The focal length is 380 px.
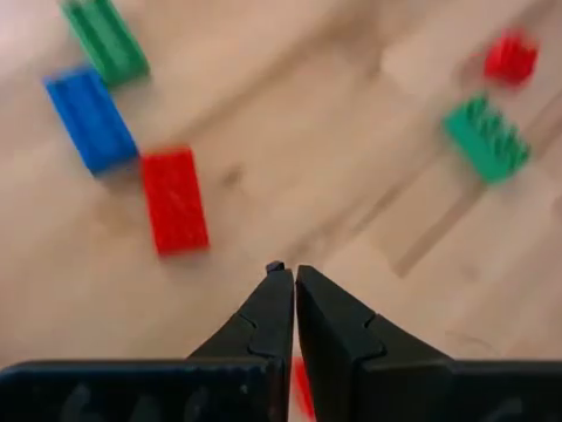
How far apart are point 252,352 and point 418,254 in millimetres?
228

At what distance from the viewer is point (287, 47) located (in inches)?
11.14

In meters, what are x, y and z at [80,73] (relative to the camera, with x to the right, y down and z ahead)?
(-0.123, -0.084, 0.225)

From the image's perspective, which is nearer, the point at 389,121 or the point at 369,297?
the point at 369,297

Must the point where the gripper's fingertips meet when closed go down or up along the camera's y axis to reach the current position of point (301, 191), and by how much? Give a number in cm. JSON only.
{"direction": "up", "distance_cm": 3.3}

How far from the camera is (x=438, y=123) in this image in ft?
0.97

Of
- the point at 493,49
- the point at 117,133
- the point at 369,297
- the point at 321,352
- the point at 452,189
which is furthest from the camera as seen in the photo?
the point at 493,49

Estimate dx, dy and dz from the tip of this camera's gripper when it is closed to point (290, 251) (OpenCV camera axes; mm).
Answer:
(2, 6, 136)

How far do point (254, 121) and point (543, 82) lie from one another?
251 millimetres

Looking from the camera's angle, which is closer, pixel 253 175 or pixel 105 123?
pixel 105 123

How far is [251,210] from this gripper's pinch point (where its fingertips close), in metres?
0.14

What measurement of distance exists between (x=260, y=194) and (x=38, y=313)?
0.15m

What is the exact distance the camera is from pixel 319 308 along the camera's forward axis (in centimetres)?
7.9

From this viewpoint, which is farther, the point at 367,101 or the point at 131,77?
the point at 367,101

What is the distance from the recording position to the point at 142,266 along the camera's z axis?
0.734 ft

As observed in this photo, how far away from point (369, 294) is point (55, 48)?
26.5cm

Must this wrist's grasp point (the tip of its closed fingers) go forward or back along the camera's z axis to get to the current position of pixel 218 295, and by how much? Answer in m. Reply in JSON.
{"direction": "forward", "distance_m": 0.120}

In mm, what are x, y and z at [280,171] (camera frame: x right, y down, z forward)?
(-1, -26, 258)

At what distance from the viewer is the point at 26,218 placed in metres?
0.22

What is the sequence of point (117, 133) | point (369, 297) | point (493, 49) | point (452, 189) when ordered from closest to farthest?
point (117, 133), point (369, 297), point (452, 189), point (493, 49)

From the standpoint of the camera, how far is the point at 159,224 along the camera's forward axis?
0.702ft

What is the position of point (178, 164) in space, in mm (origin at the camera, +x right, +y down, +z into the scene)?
(-61, -28, 224)

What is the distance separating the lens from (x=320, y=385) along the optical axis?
0.08m

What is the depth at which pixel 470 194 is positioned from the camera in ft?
0.94

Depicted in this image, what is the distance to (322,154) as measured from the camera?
10.55 inches

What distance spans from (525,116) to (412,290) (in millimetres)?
178

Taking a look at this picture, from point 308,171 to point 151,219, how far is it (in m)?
0.11
